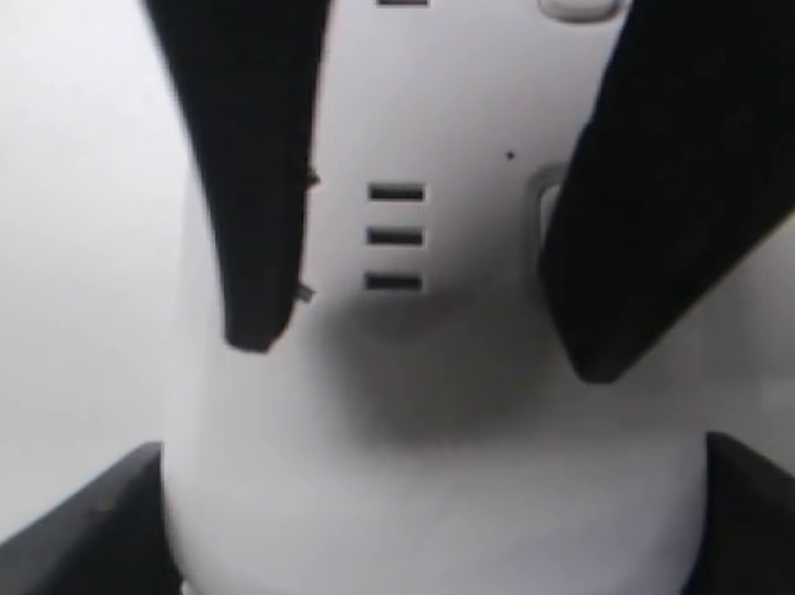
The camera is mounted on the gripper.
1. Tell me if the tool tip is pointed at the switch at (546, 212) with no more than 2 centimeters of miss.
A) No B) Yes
A)
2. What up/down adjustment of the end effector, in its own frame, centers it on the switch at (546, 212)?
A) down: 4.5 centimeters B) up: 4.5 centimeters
B)
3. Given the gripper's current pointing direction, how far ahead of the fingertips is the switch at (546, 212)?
0.8 centimeters.
